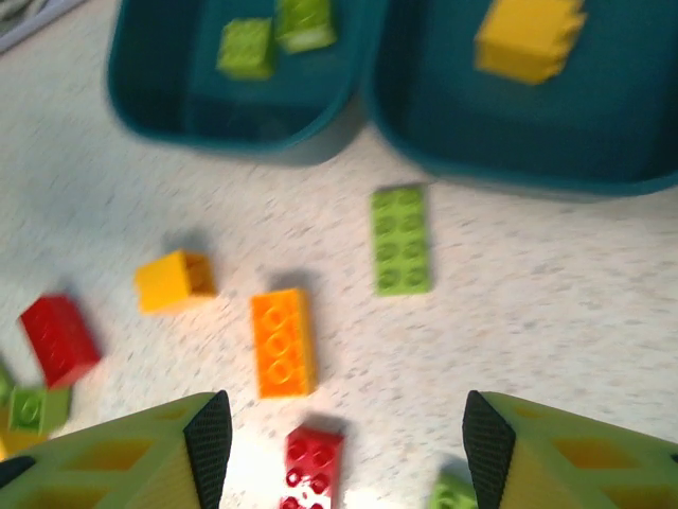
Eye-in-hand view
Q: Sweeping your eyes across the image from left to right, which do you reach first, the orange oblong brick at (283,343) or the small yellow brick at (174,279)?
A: the small yellow brick
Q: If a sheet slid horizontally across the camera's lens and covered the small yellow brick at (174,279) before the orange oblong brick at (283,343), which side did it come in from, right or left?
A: left
